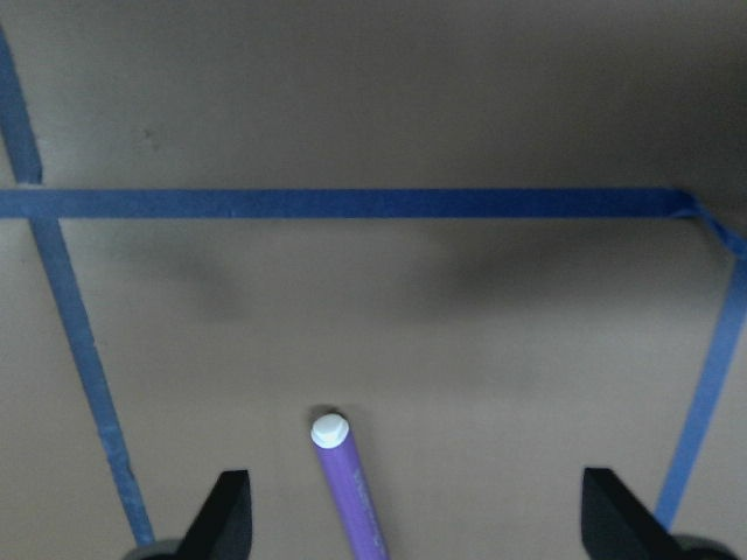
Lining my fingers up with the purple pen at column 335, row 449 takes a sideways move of 0.028 m to the left.
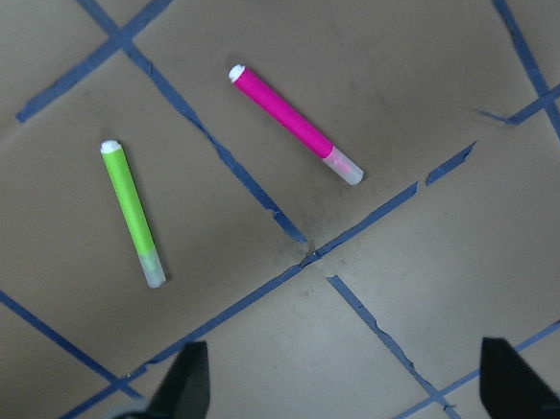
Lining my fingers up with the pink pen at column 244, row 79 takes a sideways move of 0.060 m to the left.
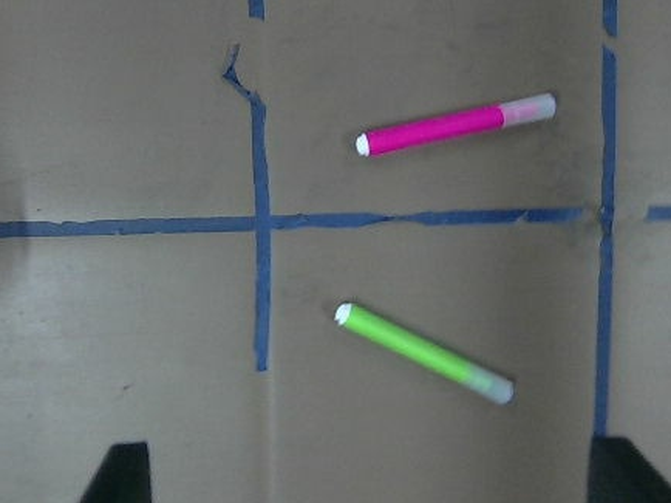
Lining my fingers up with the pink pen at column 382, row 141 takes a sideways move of 0.033 m to the right.
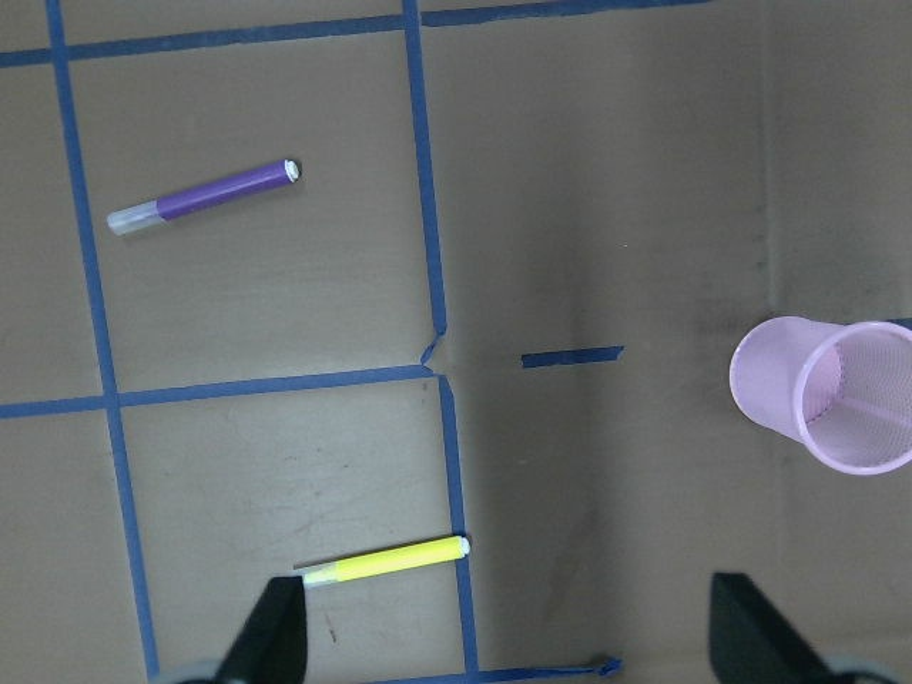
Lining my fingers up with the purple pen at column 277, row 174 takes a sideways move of 0.137 m to the left.
